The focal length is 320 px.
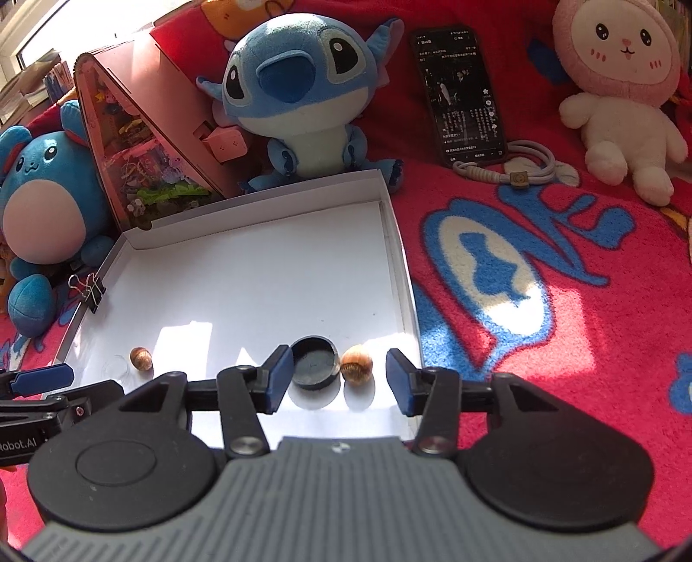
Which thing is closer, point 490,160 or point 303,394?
point 303,394

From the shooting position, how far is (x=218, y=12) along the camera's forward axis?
10.31 inches

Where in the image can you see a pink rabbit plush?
(619, 87)

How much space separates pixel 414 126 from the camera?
33.1 centimetres

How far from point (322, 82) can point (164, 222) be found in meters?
0.219

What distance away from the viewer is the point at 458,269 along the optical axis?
0.225 metres

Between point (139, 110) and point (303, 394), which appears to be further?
point (139, 110)

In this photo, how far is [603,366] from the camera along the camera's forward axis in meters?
0.148

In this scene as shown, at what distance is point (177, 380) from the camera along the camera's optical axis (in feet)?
0.269

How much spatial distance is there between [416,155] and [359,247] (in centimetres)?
15.7

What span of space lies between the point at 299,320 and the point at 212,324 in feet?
0.239

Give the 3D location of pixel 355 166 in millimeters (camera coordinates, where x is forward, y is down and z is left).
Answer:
(293, -103, -13)

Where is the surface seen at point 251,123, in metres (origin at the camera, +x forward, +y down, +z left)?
(0.265, -0.138, 0.082)

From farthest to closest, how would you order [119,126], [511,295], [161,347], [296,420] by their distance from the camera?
[119,126]
[161,347]
[511,295]
[296,420]

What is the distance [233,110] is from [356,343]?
23.3 cm

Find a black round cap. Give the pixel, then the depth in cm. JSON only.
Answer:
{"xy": [314, 362], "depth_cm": 19.3}

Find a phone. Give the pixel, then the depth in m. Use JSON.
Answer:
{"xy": [465, 93], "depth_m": 0.294}

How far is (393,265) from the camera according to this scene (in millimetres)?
235

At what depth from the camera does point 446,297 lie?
0.213m

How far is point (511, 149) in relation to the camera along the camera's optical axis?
1.013ft
